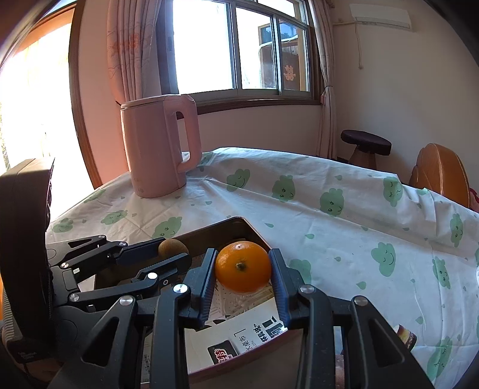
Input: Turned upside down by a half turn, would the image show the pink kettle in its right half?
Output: Yes.
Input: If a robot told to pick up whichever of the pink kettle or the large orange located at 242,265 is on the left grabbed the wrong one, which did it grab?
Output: The large orange.
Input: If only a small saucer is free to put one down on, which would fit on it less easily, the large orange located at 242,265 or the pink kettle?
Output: The pink kettle.
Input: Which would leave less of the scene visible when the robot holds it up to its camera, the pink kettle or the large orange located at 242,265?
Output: The pink kettle.
